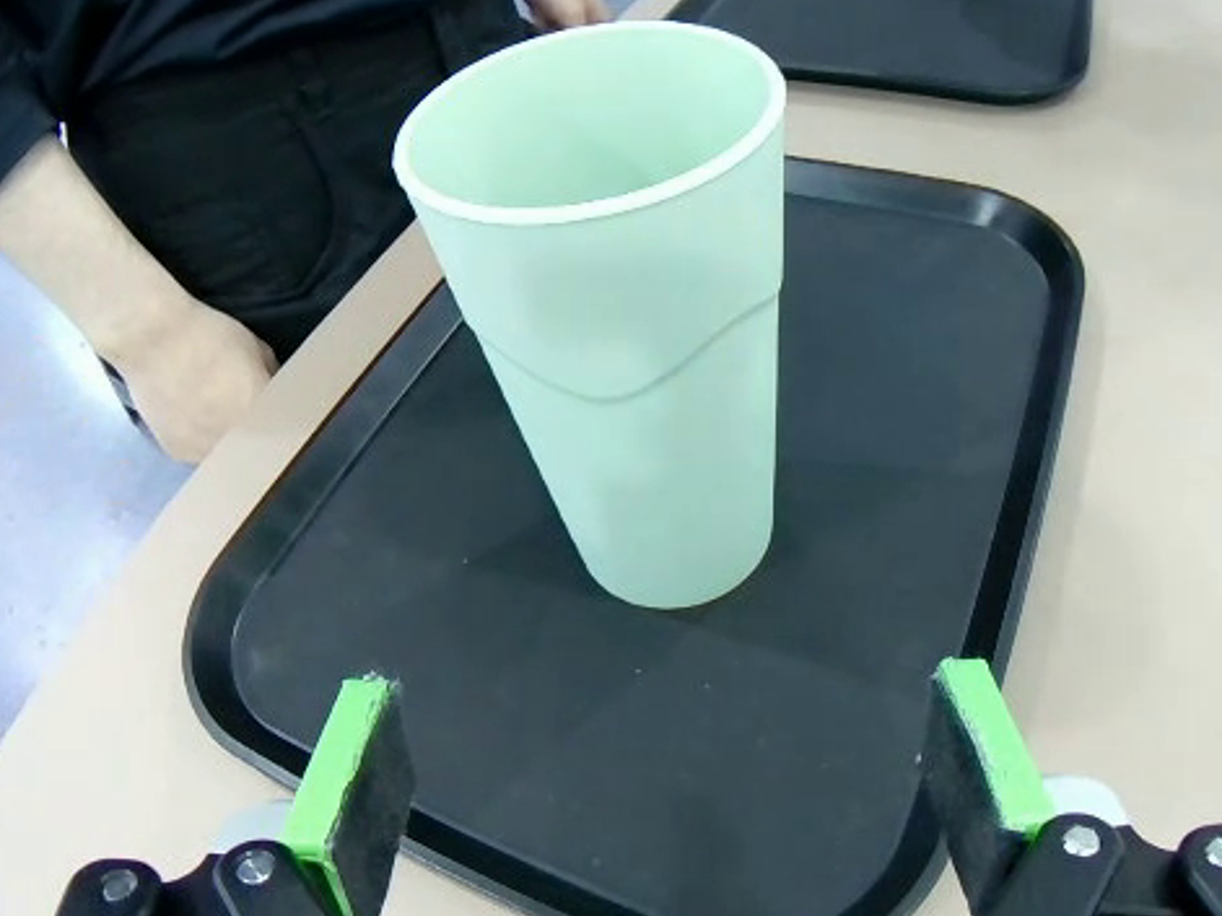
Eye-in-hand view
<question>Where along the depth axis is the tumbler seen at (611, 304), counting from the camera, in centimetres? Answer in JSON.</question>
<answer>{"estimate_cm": 18.8}</answer>
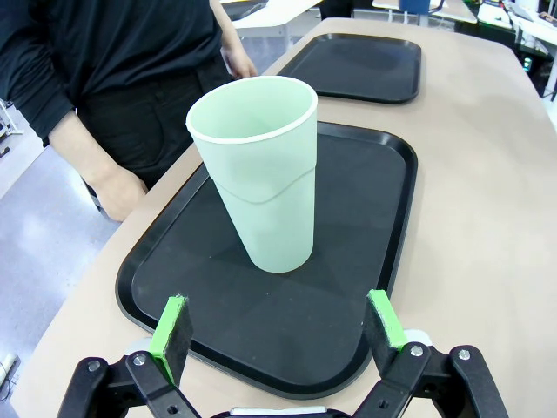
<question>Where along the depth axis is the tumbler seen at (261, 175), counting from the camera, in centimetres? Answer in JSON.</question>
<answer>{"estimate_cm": 19.1}</answer>
